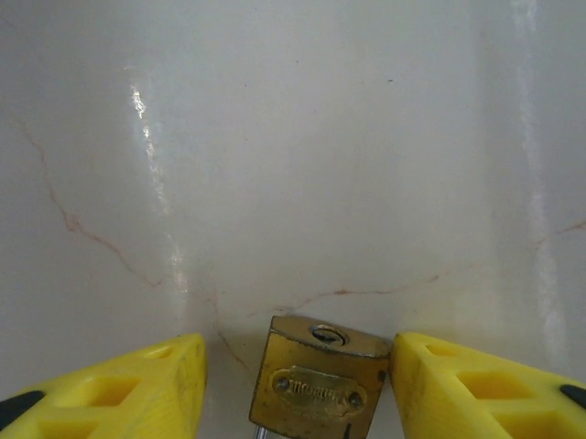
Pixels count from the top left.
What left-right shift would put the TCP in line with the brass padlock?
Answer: Right 0.2 in
